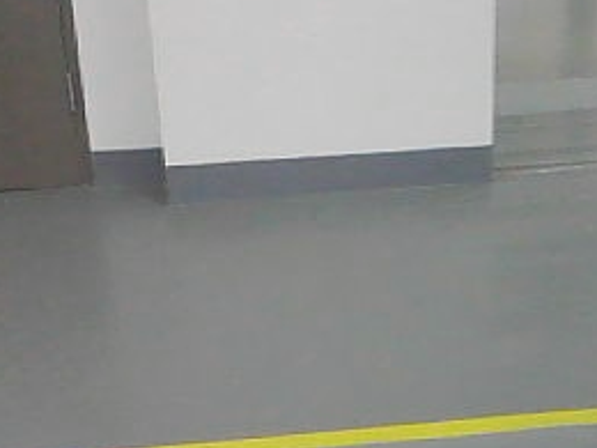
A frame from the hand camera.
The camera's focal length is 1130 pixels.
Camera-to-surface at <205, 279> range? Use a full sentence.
The camera sees the surface at <205, 279> at a depth of 2.65 meters.
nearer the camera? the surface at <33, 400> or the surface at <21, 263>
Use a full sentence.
Out of the surface at <33, 400> and the surface at <21, 263>, closest to the camera is the surface at <33, 400>.
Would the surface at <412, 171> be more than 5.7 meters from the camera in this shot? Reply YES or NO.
NO.
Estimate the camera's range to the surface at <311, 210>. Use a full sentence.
The surface at <311, 210> lies at roughly 3.07 meters from the camera.
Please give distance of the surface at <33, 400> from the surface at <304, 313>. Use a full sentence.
As the crow flies, the surface at <33, 400> to the surface at <304, 313> is 0.60 meters.
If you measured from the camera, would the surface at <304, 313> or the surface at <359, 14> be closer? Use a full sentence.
Of the surface at <359, 14> and the surface at <304, 313>, the one nearer the lens is the surface at <304, 313>.
